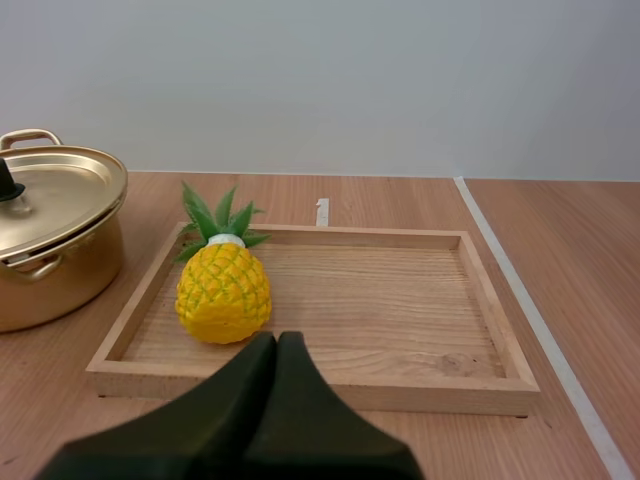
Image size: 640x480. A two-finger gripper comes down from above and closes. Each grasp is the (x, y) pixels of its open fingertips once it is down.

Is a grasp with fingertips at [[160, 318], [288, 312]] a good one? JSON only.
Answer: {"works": true}

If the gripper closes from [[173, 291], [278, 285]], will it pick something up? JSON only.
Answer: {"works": true}

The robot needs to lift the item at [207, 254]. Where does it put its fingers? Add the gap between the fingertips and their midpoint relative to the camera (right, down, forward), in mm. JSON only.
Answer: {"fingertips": [[160, 313], [285, 286]], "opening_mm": 81, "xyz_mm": [-64, 37, 256]}

